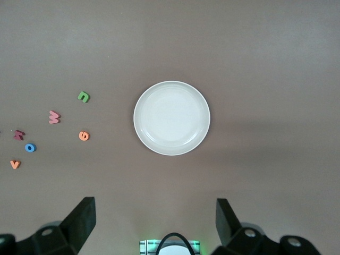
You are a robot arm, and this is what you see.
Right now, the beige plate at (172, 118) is 40.0 centimetres from the gripper tips.
